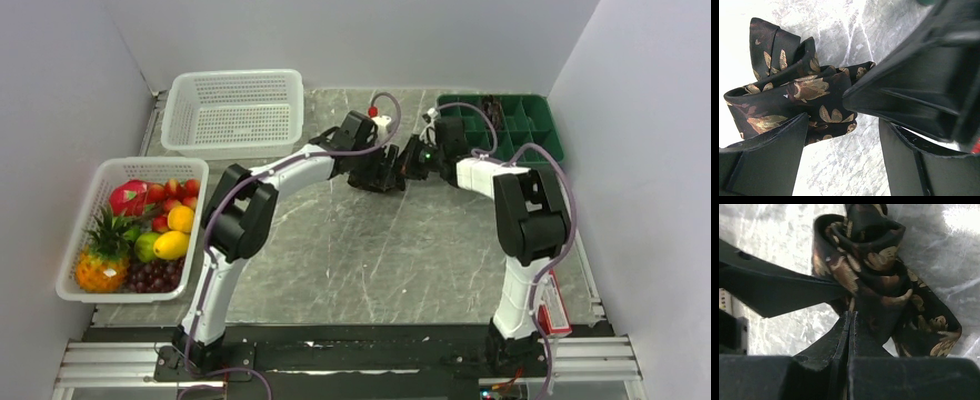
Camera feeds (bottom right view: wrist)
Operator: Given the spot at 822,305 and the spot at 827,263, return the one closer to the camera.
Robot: spot at 827,263
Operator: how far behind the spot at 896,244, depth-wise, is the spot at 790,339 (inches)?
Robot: 8.5
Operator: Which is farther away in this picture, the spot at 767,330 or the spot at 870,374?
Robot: spot at 767,330
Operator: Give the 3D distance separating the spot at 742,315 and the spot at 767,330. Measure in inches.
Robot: 5.2
